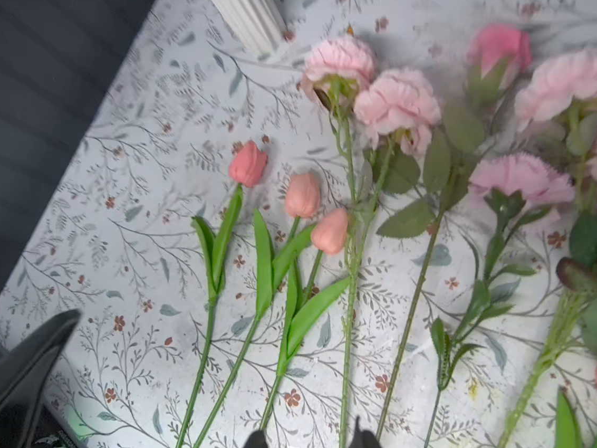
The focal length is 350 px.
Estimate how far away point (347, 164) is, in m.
0.38
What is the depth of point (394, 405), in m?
0.31
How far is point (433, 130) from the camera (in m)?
0.33
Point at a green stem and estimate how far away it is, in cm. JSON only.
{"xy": [254, 324], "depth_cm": 36.6}
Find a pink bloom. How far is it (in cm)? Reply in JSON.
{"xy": [399, 104], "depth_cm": 31.2}
